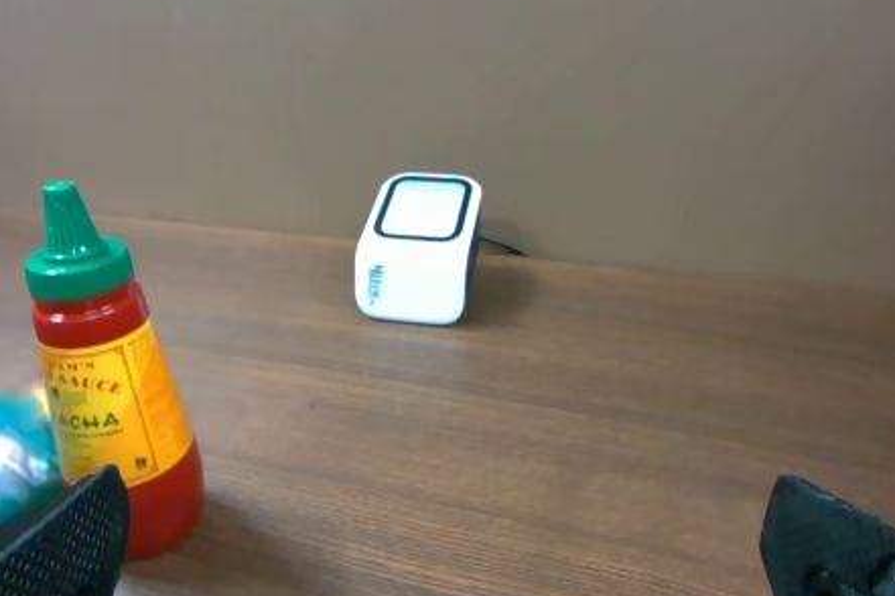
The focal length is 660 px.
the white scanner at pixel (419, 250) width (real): 9 centimeters
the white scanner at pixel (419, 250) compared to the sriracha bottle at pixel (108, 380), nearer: The sriracha bottle
